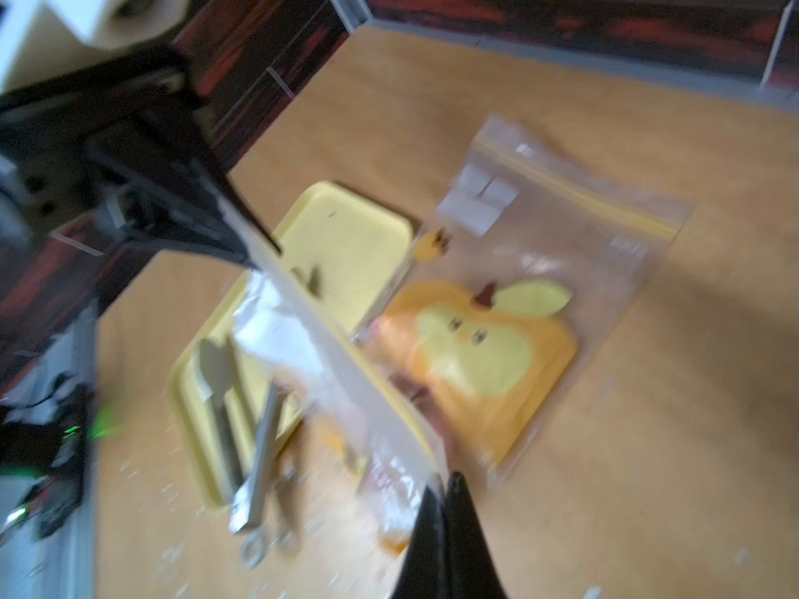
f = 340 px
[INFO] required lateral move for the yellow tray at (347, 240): Left
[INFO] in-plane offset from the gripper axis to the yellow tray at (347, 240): Left 11 cm / down 3 cm
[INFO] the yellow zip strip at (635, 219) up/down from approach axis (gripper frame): Up 3 cm
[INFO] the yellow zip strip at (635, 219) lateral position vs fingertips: Right 14 cm
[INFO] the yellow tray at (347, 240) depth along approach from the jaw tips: 31 cm
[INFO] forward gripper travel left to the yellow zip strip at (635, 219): 18 cm
